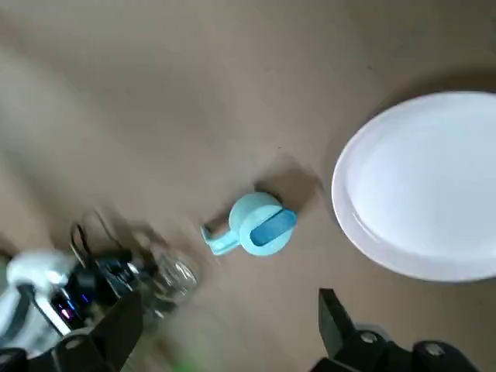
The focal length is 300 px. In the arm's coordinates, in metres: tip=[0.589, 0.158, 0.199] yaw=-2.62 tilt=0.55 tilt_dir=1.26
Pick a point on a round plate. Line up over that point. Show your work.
Round plate: at (414, 178)
Spot straight below the gripper: (318, 160)
Gap right in the image ≈ 0.091 m
Gap up in the image ≈ -0.003 m
Image right, in the arm's axes = (cos(yaw), sin(yaw)) = (cos(-2.62), sin(-2.62)) = (-0.867, -0.498)
Image up, in the arm's axes = (-sin(yaw), cos(yaw)) = (0.498, -0.867)
Move = gap right · image right + gap up · image up = 0.091 · (-0.867, -0.498) + (-0.003) · (0.498, -0.867) = (-0.080, -0.043) m
Goal = tip + move = (0.589, 0.158) + (-0.080, -0.043) = (0.509, 0.115) m
Distance to move = √((-0.080)² + (-0.043)²) = 0.091 m
Lined up before the move (within 0.02 m)? 0.091 ≥ 0.02, so no
